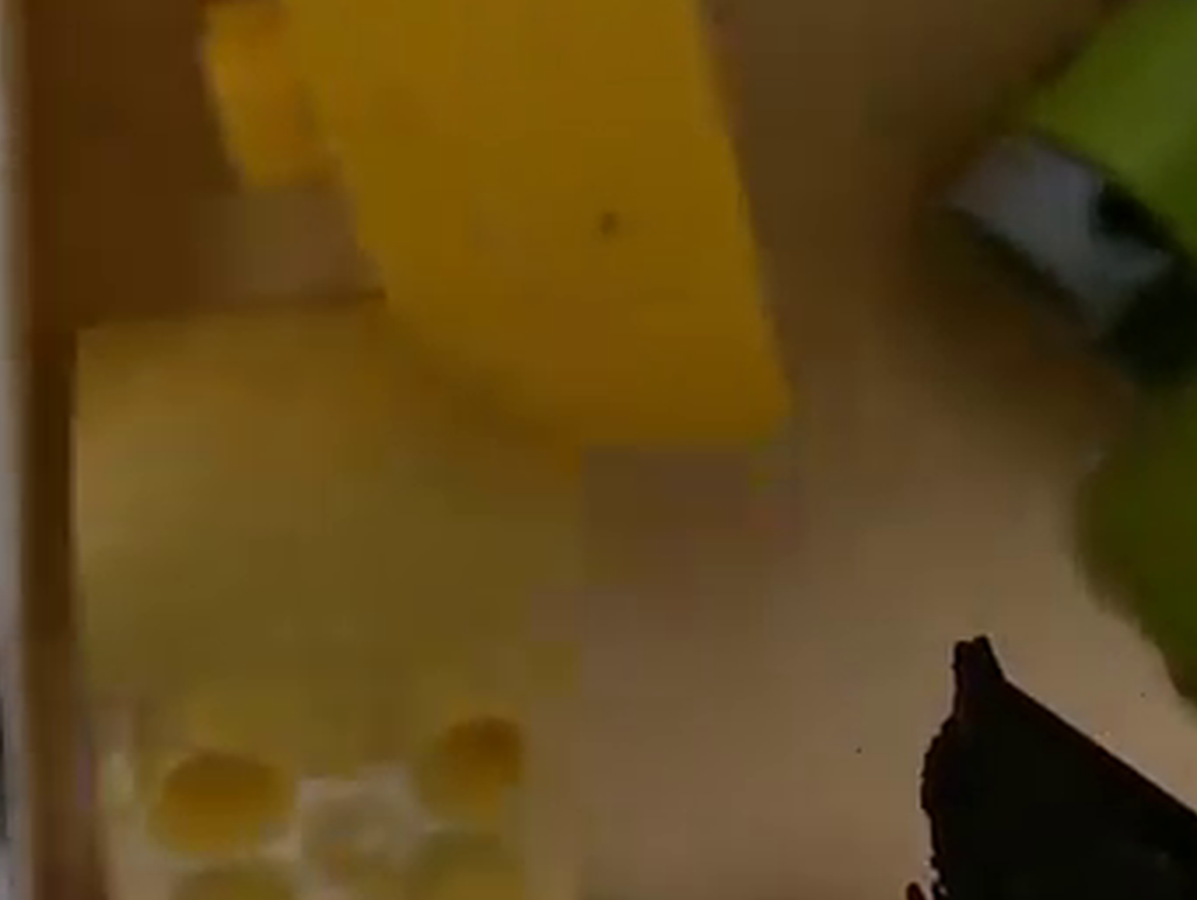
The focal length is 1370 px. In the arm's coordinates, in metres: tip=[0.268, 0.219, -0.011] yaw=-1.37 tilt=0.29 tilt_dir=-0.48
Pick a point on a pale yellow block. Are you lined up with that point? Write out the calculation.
Pale yellow block: pixel (323, 537)
Spot straight below the gripper: (450, 757)
Error right in the picture ≈ -0.009 m
Error up in the picture ≈ 0.018 m
Picture right, in the arm's axes = (cos(yaw), sin(yaw)) = (cos(-1.37), sin(-1.37)) = (0.199, -0.980)
Picture up, in the arm's axes = (-sin(yaw), cos(yaw)) = (0.980, 0.199)
Move = error right × picture right + error up × picture up = -0.009 × (0.199, -0.980) + 0.018 × (0.980, 0.199) = (0.016, 0.012) m
New position = tip + move = (0.268, 0.219) + (0.016, 0.012) = (0.284, 0.231) m
Length of the move = √(0.016² + 0.012²) = 0.02000 m
Lined up (within 0.02 m)? 0.02000 ≥ 0.02, so no
